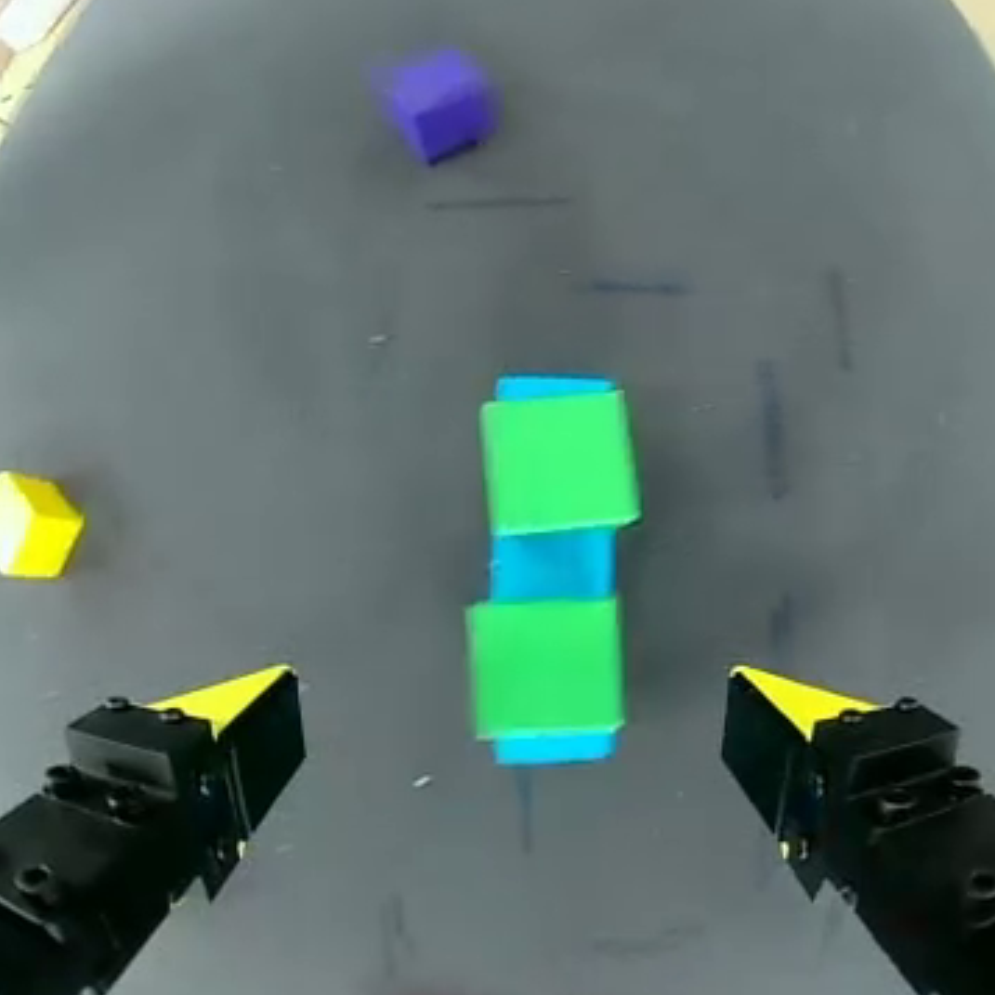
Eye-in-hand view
Input: Measure the width of the green cube @ (x=544, y=656) from the image. In centimeters, please.
Output: 3.2
Input: Which lies at the greater depth: the yellow cube @ (x=29, y=530) or the green cube @ (x=544, y=656)?
Output: yellow cube
Input: So how far is the green cube @ (x=544, y=656) from the yellow cube @ (x=29, y=530) (centimeters)?
Output: 19.1
